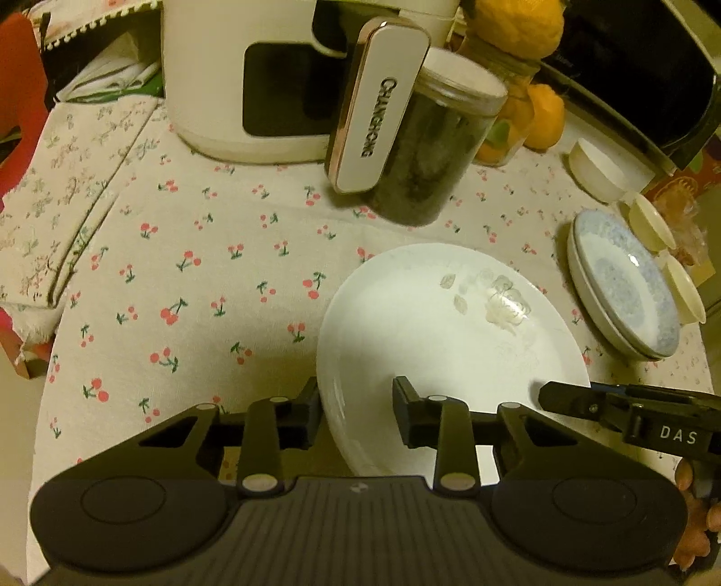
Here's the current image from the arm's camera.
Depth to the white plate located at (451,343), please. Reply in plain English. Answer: Estimated at 18.5 cm.
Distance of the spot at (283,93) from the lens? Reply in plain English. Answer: About 17.8 cm.
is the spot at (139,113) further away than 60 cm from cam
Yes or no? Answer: No
